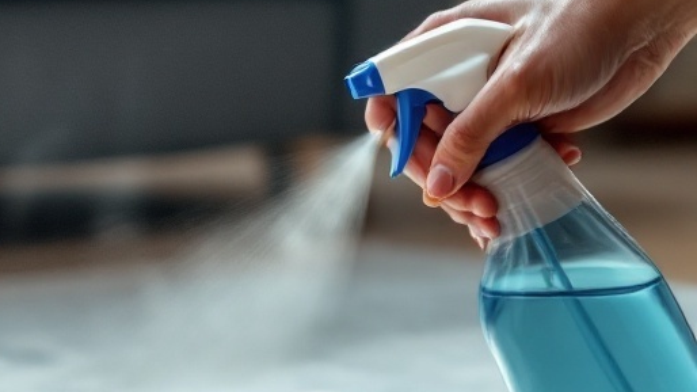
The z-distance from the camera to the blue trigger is 1.26 m.
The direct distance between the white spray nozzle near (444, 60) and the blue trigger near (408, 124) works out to 0.04 m.
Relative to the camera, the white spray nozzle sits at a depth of 1.24 m.
